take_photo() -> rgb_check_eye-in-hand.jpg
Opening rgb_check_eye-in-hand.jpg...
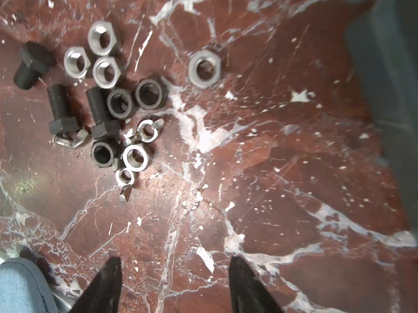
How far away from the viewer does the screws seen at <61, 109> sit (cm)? Roughly 17.0 cm.
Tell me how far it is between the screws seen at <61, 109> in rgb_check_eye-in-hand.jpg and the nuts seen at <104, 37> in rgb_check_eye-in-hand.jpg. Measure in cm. Roughly 7.0 cm.
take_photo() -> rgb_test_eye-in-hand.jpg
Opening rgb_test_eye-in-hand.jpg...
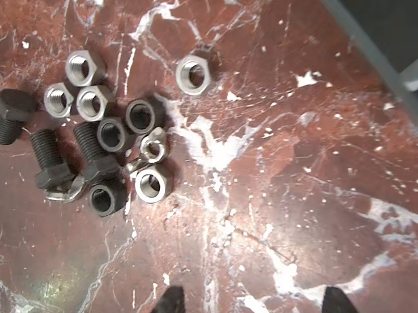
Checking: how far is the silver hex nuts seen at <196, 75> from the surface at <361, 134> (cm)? Roughly 11.6 cm.
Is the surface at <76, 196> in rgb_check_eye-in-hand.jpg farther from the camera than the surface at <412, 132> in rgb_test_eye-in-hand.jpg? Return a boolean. True
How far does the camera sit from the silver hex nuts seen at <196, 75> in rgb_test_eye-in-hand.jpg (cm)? Roughly 21.2 cm.
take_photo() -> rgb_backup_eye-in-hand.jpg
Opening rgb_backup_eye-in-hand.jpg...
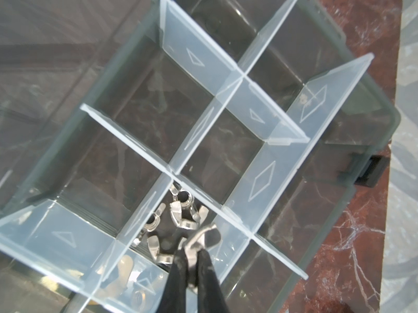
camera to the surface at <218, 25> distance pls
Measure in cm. Roughly 16.6 cm.
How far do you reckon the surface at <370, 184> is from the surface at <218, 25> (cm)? Roughly 17.9 cm.
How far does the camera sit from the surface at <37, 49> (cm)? Roughly 12.5 cm.
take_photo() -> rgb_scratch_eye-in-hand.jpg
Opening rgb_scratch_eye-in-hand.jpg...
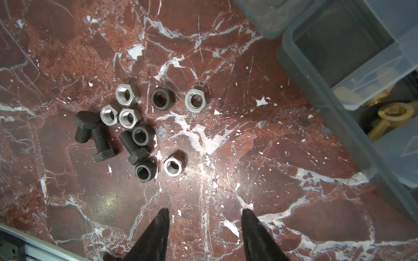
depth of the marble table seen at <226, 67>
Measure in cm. Roughly 16.4 cm.
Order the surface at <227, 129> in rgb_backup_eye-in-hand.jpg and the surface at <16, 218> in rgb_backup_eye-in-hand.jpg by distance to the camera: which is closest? The surface at <16, 218> in rgb_backup_eye-in-hand.jpg.
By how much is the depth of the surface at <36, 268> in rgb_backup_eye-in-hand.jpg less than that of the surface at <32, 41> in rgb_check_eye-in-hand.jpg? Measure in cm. 9.2 cm.
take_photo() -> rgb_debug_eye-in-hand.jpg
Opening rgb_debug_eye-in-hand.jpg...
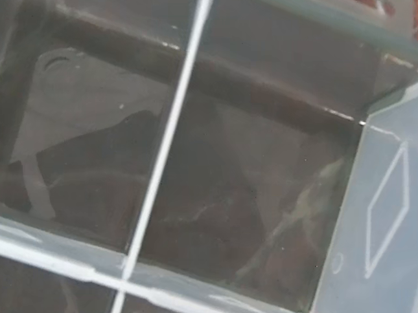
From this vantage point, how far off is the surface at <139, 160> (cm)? Roughly 15.2 cm.
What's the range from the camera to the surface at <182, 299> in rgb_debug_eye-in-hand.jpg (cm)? Roughly 9.4 cm.
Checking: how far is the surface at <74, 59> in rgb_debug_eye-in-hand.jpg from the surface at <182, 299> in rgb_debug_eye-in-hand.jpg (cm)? Roughly 9.4 cm.
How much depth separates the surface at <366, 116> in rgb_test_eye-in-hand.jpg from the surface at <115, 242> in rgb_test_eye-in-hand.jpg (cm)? Roughly 8.8 cm.
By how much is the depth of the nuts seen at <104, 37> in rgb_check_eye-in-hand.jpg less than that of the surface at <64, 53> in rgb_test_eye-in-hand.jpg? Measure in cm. 8.2 cm.
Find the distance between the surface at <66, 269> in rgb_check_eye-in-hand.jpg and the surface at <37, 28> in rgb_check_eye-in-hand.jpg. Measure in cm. Roughly 24.8 cm.
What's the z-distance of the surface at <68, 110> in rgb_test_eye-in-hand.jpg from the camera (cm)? Roughly 24.0 cm.
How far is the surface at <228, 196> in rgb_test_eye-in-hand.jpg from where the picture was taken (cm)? Roughly 22.1 cm.
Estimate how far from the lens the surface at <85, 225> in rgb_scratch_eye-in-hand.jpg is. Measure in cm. Roughly 25.0 cm.
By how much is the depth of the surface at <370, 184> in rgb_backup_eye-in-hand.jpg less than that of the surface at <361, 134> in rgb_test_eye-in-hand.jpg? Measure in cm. 2.5 cm.
